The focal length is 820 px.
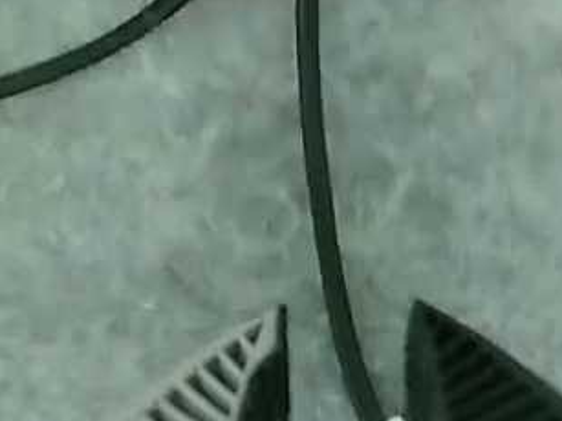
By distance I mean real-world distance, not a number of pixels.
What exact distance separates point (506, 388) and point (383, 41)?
112 mm

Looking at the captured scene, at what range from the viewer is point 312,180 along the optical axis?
0.186 metres

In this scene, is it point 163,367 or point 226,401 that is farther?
point 163,367

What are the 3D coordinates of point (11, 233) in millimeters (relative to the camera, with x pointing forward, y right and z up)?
(179, -55, -5)

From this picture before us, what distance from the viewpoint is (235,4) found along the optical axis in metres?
0.194

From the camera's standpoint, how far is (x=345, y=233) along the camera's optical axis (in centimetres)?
18.8

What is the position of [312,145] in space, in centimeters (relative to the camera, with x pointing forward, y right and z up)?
(18.7, 0.7, 1.5)

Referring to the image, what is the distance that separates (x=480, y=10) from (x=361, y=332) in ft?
0.282

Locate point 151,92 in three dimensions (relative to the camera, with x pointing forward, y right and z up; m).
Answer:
(0.188, -0.029, 0.026)

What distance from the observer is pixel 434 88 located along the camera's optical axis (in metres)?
0.197

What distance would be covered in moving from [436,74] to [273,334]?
10.3 centimetres

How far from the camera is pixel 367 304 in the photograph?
0.186 m

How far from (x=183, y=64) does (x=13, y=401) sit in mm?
79

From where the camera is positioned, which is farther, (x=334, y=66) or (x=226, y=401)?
(x=334, y=66)

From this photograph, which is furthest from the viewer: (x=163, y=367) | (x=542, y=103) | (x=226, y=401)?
(x=542, y=103)

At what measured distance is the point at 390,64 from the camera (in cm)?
19.7

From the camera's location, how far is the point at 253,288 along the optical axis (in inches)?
7.21

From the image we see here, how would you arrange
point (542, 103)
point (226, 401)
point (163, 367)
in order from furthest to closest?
1. point (542, 103)
2. point (163, 367)
3. point (226, 401)

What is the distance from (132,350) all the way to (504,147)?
0.320 ft

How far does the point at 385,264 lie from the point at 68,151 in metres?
0.073

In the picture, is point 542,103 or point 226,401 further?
point 542,103

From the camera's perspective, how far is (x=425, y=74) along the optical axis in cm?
19.7

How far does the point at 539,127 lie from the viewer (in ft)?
0.652
